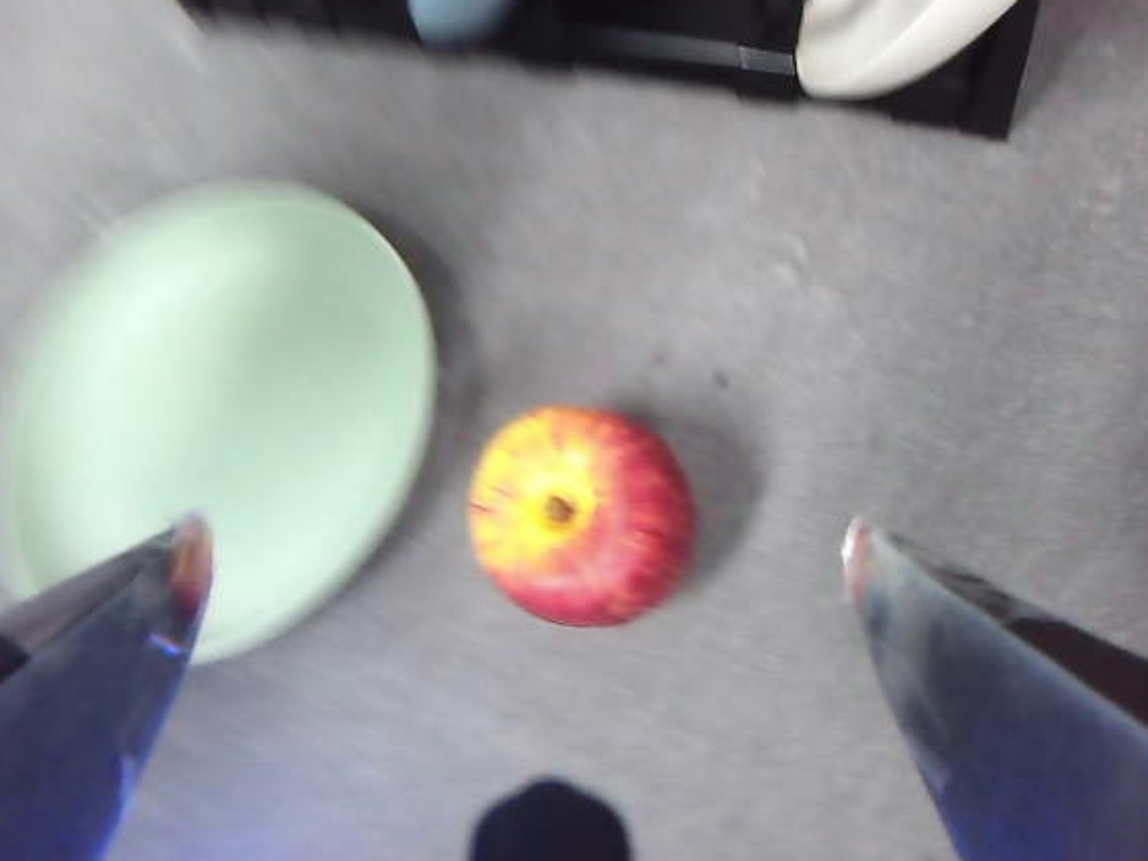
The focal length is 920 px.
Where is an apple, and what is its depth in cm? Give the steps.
Location: (582, 502)
Opposite edges: (471, 516), (693, 516)
Apparent span = 693 - 471 = 222 px
Actual span ≈ 6.8 cm
Distance from the camera = focal length · actual span / apparent span = 920 · 6.8 / 222 = 28.2 cm
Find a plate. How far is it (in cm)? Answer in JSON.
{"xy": [228, 362], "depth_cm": 40.1}
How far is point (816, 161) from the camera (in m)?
0.356
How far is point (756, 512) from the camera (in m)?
0.319
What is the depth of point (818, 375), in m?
0.328
